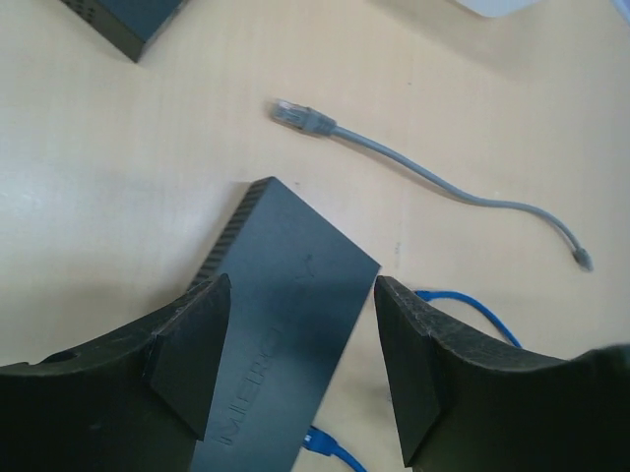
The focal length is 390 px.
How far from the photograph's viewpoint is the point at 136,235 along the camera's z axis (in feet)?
0.64

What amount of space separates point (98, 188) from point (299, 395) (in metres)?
0.15

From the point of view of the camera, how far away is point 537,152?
1.456 feet

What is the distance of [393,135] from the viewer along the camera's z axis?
0.999ft

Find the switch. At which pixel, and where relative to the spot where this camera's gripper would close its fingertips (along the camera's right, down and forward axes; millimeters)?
[284,296], offset (-13, 15, 67)

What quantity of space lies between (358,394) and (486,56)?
0.35m

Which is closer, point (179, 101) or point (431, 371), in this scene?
point (431, 371)

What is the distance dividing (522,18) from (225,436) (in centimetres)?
50.9

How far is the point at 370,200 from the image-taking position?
11.35 inches

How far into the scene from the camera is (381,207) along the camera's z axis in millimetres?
294

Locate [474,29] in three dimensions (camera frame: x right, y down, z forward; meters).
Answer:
(0.155, -0.210, 0.376)

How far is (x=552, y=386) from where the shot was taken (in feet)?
0.15

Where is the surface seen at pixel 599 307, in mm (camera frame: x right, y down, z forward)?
(400, 93, 539)

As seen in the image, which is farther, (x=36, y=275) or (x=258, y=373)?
(x=258, y=373)

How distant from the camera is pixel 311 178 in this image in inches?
10.13

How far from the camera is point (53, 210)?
174 mm

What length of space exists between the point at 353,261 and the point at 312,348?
6.0 centimetres

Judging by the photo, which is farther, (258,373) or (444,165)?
(444,165)
